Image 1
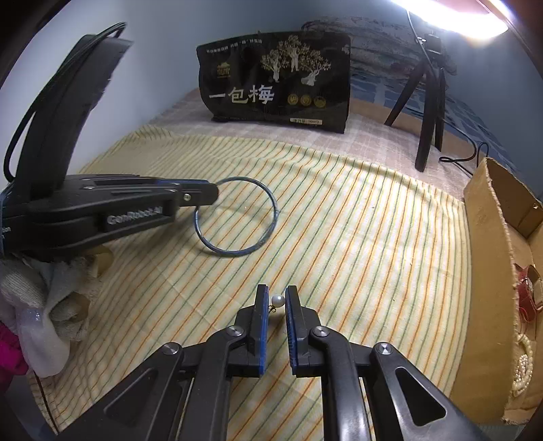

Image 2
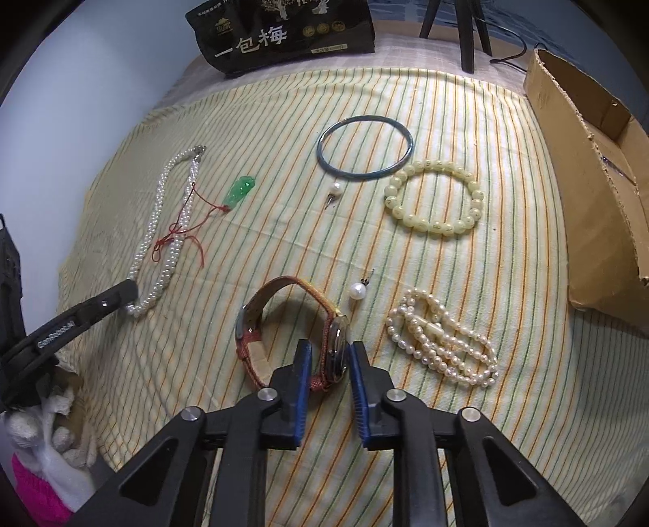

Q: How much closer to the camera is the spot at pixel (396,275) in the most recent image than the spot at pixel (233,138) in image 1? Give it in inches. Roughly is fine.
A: 5
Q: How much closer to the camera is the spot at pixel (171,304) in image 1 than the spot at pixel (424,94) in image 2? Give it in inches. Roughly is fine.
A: 1
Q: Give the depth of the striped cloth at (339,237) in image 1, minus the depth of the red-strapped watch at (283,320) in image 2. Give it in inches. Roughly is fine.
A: 1
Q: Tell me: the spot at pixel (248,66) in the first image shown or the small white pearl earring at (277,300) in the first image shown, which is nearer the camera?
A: small white pearl earring at (277,300) in the first image shown
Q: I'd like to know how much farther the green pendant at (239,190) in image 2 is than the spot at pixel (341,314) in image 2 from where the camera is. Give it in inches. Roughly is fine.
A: 2
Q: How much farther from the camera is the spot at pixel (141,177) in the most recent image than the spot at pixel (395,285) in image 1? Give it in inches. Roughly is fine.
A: 4
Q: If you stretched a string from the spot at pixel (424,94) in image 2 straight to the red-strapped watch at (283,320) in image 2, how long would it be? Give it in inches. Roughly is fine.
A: 9
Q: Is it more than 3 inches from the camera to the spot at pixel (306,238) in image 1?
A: yes
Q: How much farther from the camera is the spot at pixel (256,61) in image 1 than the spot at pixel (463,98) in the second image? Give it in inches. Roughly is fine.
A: 3
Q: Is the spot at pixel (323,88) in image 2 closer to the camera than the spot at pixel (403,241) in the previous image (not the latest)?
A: no
